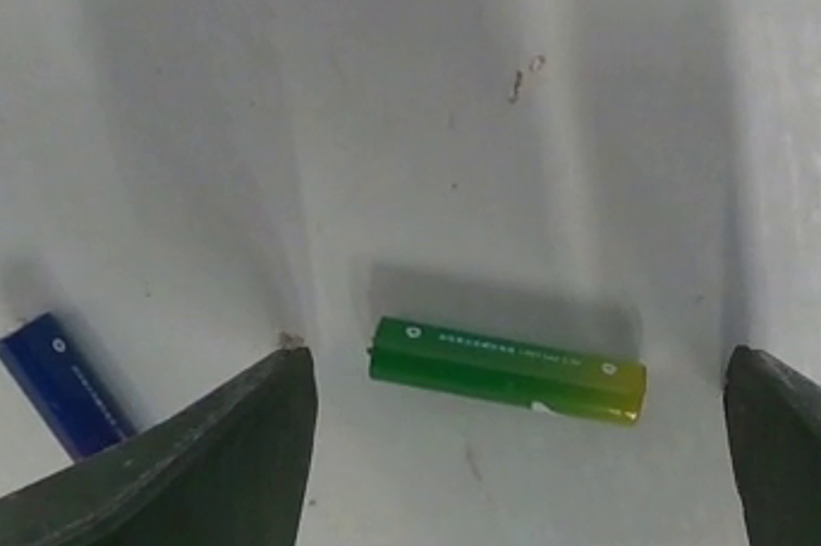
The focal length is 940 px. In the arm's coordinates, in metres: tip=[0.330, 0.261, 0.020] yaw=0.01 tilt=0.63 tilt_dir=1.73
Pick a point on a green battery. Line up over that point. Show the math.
Green battery: at (539, 379)
Spot straight below the gripper: (517, 372)
Error right in the image ≈ 0.004 m
Error up in the image ≈ 0.001 m
Image right, in the arm's axes = (cos(yaw), sin(yaw)) = (cos(0.01), sin(0.01)) = (1.000, 0.010)
Image up, in the arm's axes = (-sin(yaw), cos(yaw)) = (-0.010, 1.000)
Move = error right · image right + error up · image up = 0.004 · (1.000, 0.010) + 0.001 · (-0.010, 1.000) = (0.004, 0.001) m
Target = tip + move = (0.330, 0.261) + (0.004, 0.001) = (0.334, 0.262) m
Distance to move = √(0.004² + 0.001²) = 0.004 m
Lined up before the move (within 0.02 m)? 0.004 < 0.02, so yes
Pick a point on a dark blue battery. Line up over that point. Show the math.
Dark blue battery: at (39, 355)
Spot straight below the gripper: (517, 372)
Error right in the image ≈ -0.077 m
Error up in the image ≈ 0.003 m
Image right, in the arm's axes = (cos(yaw), sin(yaw)) = (cos(0.01), sin(0.01)) = (1.000, 0.010)
Image up, in the arm's axes = (-sin(yaw), cos(yaw)) = (-0.010, 1.000)
Move = error right · image right + error up · image up = -0.077 · (1.000, 0.010) + 0.003 · (-0.010, 1.000) = (-0.077, 0.002) m
Target = tip + move = (0.330, 0.261) + (-0.077, 0.002) = (0.253, 0.263) m
Distance to move = √((-0.077)² + 0.002²) = 0.077 m
Lined up before the move (within 0.02 m)? 0.077 ≥ 0.02, so no
